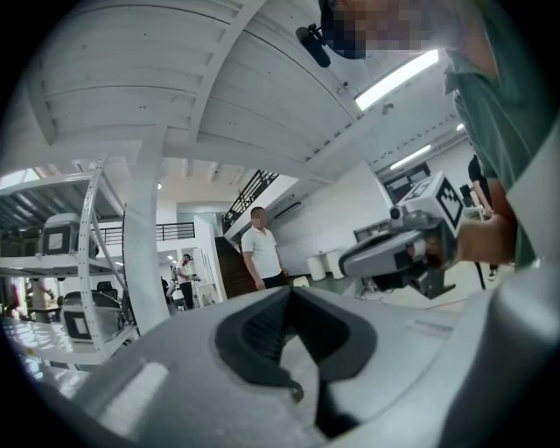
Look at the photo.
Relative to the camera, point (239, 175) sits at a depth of 7.03 m.
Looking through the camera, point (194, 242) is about 5.62 m away.
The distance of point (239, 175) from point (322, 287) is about 6.85 m.
